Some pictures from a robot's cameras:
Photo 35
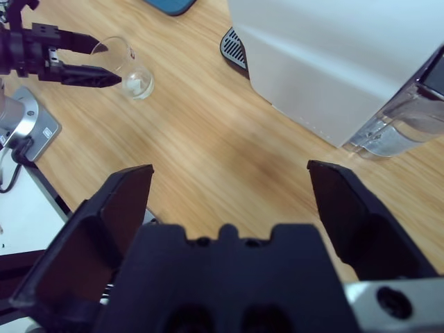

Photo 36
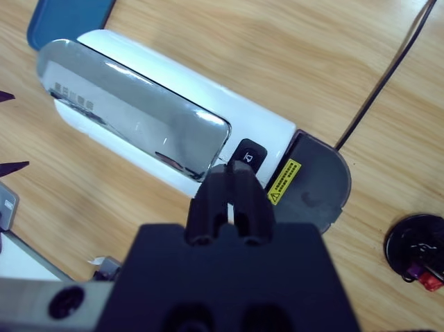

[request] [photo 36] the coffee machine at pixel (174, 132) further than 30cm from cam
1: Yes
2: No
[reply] 2
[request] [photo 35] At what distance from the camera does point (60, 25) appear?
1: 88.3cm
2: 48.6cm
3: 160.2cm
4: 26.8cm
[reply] 2
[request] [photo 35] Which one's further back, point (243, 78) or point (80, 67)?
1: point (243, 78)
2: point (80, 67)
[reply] 1
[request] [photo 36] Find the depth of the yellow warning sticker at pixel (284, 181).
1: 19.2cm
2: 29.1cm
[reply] 1
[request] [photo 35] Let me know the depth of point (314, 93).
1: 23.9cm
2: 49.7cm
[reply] 1
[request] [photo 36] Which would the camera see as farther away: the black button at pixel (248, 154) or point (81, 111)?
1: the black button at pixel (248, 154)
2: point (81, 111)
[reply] 2
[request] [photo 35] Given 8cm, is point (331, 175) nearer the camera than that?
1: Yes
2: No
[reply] 2
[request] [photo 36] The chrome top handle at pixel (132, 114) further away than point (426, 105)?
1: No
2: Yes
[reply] 1
